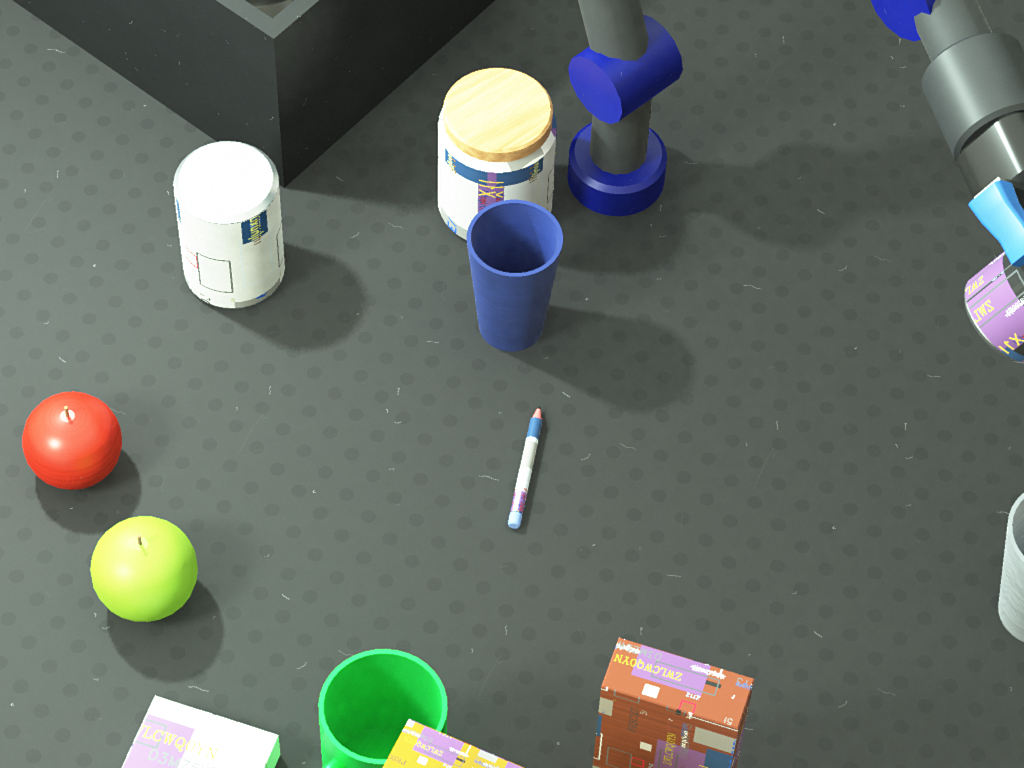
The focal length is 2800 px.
Measure the straight-line distance from the jar at (494,145) to the can at (230,224).
A. 0.1 meters
B. 0.2 meters
-> B.
Say the depth of the jar at (494,145).
A. 3.7 meters
B. 2.0 meters
-> B.
Estimate depth: the pen at (525,470).
A. 2.0 meters
B. 0.9 meters
-> A.
hey which is further back, the point at (341,223) or the point at (197,742)
A. the point at (197,742)
B. the point at (341,223)
-> B.
Distance of the cup at (513,270) from the lens?
A. 2.0 meters
B. 1.3 meters
C. 0.9 meters
D. 0.6 meters
-> A.
Estimate depth: the point at (378,701).
A. 1.8 meters
B. 0.8 meters
-> A.
How far is the point at (401,279) from the cup at (513,270)? A rough figure will do.
-> 0.1 meters
How far from the camera would you say the can at (230,224) is?
A. 3.8 meters
B. 2.0 meters
-> B.
